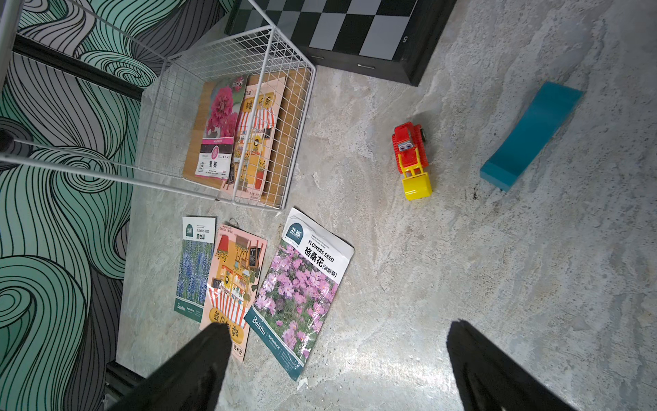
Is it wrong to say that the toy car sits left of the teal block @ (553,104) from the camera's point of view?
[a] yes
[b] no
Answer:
b
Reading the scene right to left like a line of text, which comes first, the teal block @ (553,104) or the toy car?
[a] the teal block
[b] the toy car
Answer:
a
